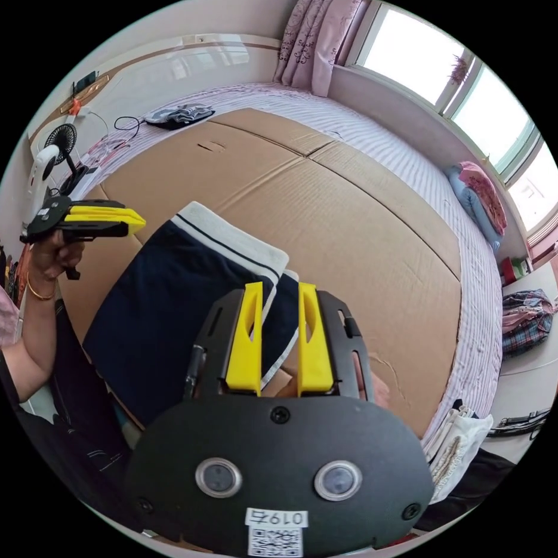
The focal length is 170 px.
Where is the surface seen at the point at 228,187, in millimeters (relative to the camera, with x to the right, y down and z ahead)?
(-121, -220, 359)

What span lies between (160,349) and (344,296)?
32.4 cm

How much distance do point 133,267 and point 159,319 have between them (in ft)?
0.37

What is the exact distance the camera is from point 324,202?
1.261 feet

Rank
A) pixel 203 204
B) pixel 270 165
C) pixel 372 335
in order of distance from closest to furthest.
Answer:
1. pixel 372 335
2. pixel 203 204
3. pixel 270 165

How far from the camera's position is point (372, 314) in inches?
11.45

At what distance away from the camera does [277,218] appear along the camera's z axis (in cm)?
34.3

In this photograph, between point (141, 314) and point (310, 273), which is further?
point (310, 273)

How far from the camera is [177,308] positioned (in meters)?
0.22

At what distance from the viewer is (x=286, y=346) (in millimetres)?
227

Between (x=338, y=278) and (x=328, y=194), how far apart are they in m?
0.24

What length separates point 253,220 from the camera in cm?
33.2

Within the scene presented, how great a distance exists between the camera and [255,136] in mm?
474

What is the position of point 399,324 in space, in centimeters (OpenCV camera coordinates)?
(25.4, 9.3, 29.0)

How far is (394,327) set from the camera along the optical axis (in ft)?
0.94

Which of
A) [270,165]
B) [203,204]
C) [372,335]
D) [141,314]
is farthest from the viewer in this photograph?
[270,165]

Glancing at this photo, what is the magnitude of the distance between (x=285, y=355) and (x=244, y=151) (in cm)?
55.4

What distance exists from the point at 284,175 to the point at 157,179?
1.165 ft

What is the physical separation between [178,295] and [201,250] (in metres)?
0.08

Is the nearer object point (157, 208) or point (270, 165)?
point (157, 208)

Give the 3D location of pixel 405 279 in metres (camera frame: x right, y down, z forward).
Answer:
(0.304, -0.003, 0.336)

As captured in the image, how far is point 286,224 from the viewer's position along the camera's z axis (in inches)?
13.36
